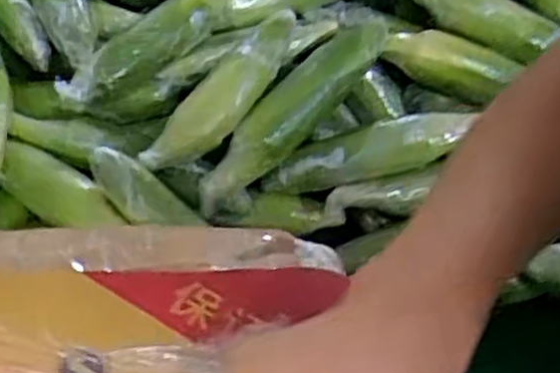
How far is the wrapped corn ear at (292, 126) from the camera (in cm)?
78.7
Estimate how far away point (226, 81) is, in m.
0.729
